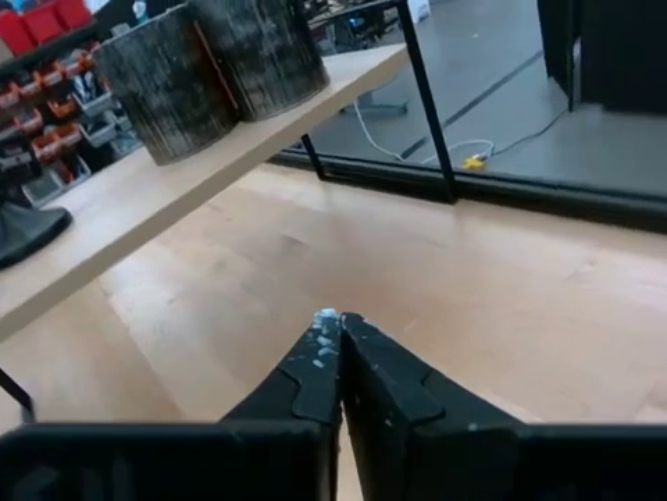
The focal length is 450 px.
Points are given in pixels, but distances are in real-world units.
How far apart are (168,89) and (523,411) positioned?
291mm

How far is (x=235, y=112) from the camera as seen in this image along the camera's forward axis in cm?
34.1

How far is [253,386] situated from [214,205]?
371mm

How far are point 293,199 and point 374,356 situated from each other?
1.583ft

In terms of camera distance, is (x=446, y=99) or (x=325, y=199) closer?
(x=325, y=199)

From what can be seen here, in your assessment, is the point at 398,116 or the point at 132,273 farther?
the point at 398,116

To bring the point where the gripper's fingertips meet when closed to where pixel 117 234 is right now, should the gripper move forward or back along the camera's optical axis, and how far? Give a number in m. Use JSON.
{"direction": "forward", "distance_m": 0.136}

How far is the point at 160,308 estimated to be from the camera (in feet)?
1.496

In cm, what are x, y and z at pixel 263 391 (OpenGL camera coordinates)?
(-1.1, -2.1, -6.7)

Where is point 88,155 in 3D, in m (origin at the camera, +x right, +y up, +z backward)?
(-1.310, 0.509, -2.299)

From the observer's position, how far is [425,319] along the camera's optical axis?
31.7 cm

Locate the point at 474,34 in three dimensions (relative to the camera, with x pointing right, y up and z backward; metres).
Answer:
(1.204, 1.862, -4.014)

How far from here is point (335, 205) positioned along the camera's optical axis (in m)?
0.502

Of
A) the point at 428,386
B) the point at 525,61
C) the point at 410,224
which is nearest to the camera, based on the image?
the point at 428,386

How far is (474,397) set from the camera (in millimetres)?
66

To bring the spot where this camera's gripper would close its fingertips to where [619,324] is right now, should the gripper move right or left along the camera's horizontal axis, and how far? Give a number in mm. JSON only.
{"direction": "right", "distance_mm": 158}

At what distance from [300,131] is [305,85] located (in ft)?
0.131

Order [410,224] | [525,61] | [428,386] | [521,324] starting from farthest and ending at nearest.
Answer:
[525,61]
[410,224]
[521,324]
[428,386]

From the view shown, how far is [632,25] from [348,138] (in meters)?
1.636

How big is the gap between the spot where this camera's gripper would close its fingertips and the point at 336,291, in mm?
266

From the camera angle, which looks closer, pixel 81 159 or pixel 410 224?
pixel 410 224

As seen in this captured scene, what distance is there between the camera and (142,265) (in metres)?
0.559

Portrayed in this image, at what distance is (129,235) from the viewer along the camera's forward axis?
245 mm

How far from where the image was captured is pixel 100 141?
2290 millimetres

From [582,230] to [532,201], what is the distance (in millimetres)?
46

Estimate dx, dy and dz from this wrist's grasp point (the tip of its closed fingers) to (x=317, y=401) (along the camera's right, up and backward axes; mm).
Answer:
(-3, -2, 46)

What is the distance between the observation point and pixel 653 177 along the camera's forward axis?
168.5 cm
